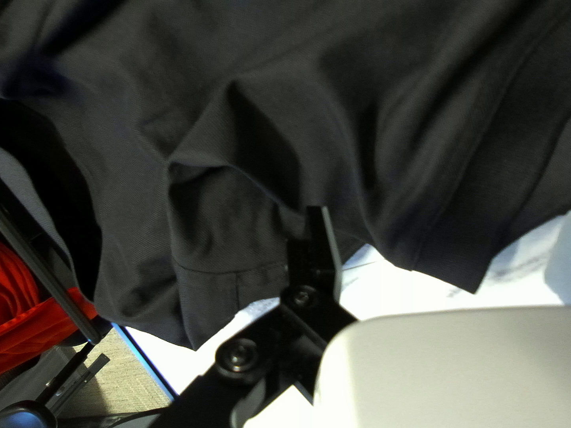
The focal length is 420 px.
(1) When you look at this picture and think about how far things are from the camera, which would you say is nearer, point (29, 112) or point (418, 215)?
Solution: point (418, 215)
(2) Camera-to-point (286, 124) range?
Solution: 7.3 in
(3) distance from camera to point (539, 288)?
Solution: 8.3 in
(4) Estimate the true distance between point (200, 188) and point (418, 215).
Solution: 3.9 in
(5) What distance separates point (230, 207) from the camera?
Solution: 8.0 in
